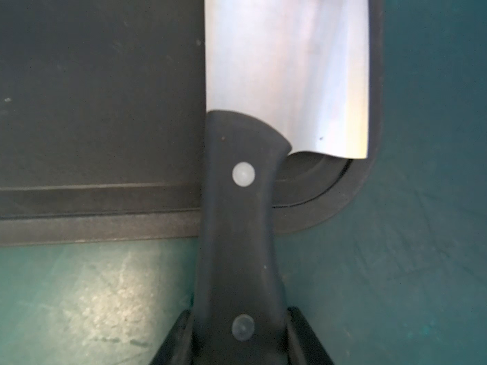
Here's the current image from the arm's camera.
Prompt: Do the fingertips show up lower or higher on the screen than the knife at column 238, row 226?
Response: lower

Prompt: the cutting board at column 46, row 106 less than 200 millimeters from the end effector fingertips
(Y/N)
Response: Y

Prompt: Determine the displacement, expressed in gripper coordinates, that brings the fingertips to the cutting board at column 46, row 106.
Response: 74 millimeters to the left, then 78 millimeters up, then 33 millimeters forward

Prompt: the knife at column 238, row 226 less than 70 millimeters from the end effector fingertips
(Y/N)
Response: Y

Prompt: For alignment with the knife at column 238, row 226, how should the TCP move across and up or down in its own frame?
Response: 2 millimeters to the right, then 41 millimeters up

